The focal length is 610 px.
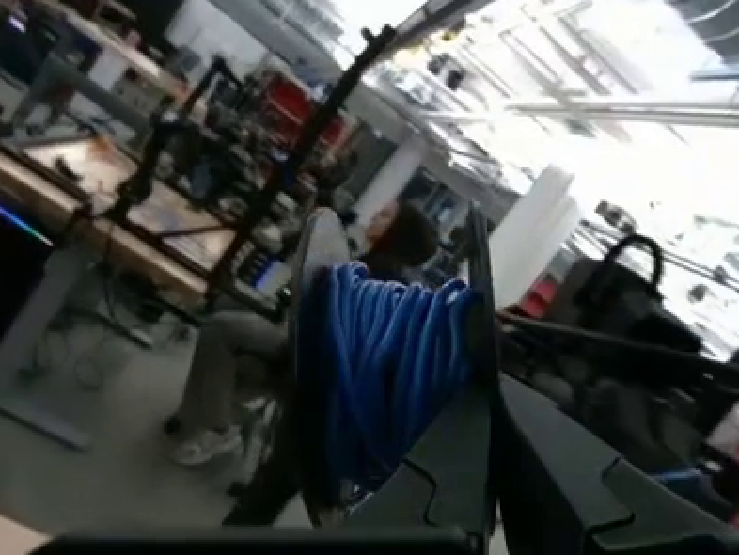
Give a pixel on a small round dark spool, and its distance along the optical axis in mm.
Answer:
(386, 384), 118 mm

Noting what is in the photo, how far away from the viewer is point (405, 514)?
60 mm

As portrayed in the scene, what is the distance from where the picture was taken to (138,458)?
2.592 meters

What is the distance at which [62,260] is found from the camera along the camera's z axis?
7.248ft

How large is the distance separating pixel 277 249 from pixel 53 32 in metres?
2.531

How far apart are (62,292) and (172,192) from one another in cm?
72.8

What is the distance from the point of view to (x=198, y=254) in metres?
2.300

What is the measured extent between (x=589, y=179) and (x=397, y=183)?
5.698 feet

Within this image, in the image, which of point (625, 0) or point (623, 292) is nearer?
point (623, 292)

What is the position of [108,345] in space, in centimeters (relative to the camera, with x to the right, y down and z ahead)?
(-129.8, 34.3, 317.3)

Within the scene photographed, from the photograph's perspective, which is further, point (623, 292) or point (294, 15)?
point (294, 15)

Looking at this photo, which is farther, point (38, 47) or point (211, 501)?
point (38, 47)

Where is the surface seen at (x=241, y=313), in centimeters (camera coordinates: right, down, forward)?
(-50.7, 14.7, 251.2)

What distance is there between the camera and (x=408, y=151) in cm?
555.9

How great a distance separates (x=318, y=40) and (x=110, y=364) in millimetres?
3737

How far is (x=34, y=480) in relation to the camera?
7.033 feet

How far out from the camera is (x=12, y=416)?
7.640 ft

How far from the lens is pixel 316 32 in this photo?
5637 millimetres
